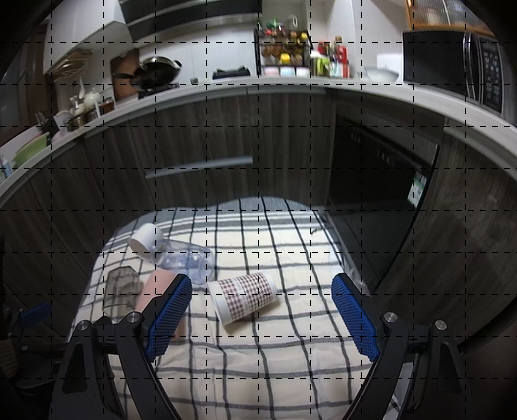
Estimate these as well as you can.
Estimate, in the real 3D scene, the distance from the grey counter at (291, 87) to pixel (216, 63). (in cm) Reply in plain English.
Around 72.0 cm, point to point.

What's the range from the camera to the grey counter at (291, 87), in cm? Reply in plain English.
Its depth is about 73.0 cm.

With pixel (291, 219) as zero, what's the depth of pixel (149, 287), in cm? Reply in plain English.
That's about -20.1 cm.

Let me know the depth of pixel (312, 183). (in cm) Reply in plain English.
I'd estimate 105.2 cm.

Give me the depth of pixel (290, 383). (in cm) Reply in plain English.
The depth is 20.0 cm.

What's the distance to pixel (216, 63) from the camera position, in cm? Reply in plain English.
It's about 101.6 cm away.

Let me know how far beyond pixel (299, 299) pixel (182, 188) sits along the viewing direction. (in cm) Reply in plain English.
Pixel (182, 188) is farther by 69.9 cm.

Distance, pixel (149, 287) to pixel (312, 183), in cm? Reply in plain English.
Around 96.0 cm, point to point.

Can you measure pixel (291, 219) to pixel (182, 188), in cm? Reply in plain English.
75.3 cm

